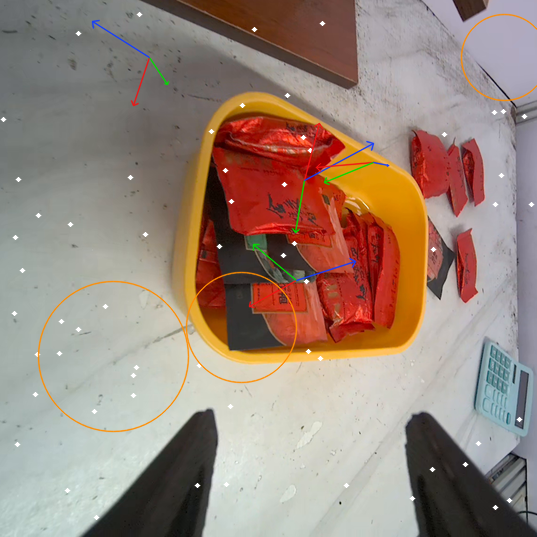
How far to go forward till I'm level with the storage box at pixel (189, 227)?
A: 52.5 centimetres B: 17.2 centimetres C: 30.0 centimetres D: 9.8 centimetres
D: 9.8 centimetres

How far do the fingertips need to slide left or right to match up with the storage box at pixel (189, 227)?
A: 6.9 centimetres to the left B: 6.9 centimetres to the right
A: 6.9 centimetres to the left

